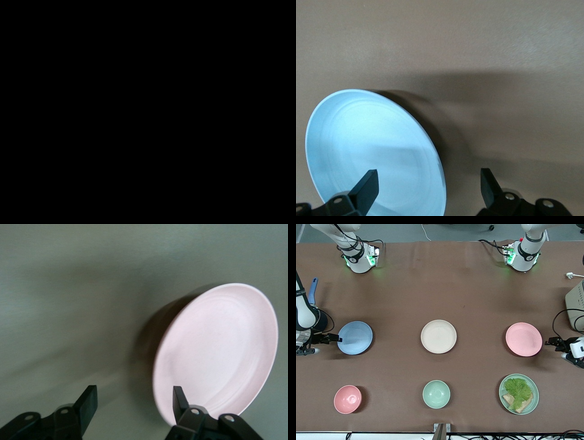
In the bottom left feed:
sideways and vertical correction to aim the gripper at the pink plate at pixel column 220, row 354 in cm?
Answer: 11.6cm to the right, then 2.6cm up
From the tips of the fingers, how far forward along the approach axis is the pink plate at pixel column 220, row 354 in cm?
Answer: 8.2cm
